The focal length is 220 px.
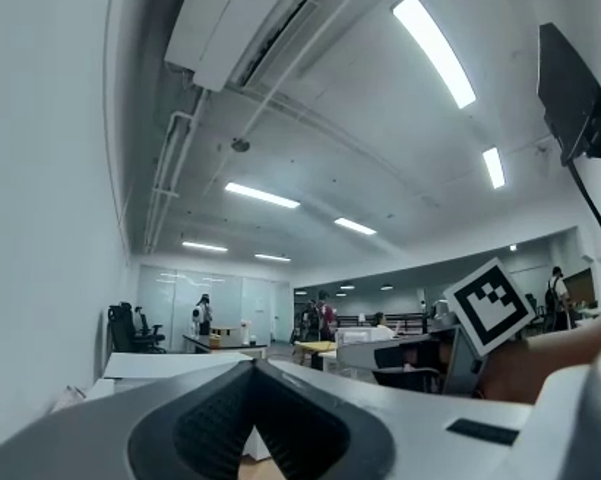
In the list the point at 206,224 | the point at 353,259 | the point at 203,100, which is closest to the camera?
the point at 203,100

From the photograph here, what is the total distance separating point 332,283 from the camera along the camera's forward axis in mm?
5875

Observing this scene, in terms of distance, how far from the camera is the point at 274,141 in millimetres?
3083

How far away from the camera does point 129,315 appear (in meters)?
3.213

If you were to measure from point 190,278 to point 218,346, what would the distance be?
3251 millimetres

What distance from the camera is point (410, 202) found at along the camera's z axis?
15.478ft

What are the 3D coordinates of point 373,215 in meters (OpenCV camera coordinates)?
(1.750, -0.579, 5.352)

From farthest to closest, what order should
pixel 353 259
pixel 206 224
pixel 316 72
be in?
1. pixel 353 259
2. pixel 206 224
3. pixel 316 72

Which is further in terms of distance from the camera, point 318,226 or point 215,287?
point 318,226

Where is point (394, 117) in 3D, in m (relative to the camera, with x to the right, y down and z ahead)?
(1.213, -1.513, 2.610)

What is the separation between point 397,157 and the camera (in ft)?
10.934

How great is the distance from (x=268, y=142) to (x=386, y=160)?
181.3 centimetres

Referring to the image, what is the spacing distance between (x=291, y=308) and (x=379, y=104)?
4.757m

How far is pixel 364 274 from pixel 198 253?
4473mm

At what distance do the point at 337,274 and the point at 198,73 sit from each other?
5.390 m

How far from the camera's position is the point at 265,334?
5.210 metres

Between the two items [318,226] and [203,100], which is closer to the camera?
[203,100]

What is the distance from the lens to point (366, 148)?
9.935ft

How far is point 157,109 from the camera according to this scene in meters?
2.144

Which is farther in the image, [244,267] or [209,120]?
[244,267]

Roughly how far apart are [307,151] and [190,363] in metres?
3.352

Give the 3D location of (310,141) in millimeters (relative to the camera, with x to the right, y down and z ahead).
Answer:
(183, -1433, 3143)

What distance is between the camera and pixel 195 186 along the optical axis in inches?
155.68
